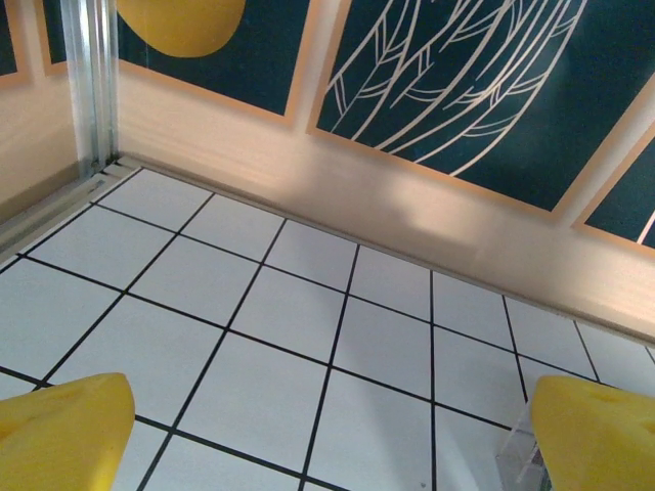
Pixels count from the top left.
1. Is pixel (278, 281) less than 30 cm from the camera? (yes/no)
no
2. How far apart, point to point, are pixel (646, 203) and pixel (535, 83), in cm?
19.9 cm
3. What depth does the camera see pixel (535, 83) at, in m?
0.423 m
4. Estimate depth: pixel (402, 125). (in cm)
47.3 cm
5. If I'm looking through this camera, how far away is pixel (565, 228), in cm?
50.2 cm
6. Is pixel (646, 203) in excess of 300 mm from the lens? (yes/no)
yes
